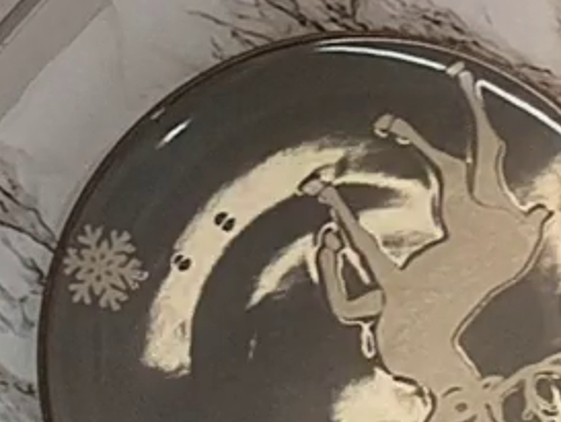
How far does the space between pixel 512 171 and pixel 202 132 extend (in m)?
0.111

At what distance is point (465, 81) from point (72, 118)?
0.465ft

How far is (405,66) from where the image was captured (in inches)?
9.51

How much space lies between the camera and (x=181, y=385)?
0.223 m

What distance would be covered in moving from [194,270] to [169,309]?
0.051ft

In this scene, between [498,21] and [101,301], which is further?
[498,21]

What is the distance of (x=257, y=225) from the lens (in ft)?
0.773

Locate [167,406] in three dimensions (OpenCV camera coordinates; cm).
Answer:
(-3.7, 6.4, 22.0)

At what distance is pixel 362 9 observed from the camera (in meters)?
0.254

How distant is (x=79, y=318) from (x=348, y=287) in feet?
0.298

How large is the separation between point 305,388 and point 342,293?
0.115ft

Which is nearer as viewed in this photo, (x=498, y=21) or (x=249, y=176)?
(x=249, y=176)

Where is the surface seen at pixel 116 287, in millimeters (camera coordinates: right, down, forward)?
(-53, 25, 221)

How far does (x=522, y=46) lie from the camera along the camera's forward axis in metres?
0.261

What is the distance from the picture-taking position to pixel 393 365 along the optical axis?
0.238 m

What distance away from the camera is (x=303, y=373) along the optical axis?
0.762 feet

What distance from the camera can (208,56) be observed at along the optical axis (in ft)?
0.804

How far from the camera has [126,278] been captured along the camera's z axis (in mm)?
223

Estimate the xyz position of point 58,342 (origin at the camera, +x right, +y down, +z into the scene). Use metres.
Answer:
(-0.070, 0.043, 0.212)

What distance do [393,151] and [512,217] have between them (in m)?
0.050

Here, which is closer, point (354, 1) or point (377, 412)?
point (377, 412)
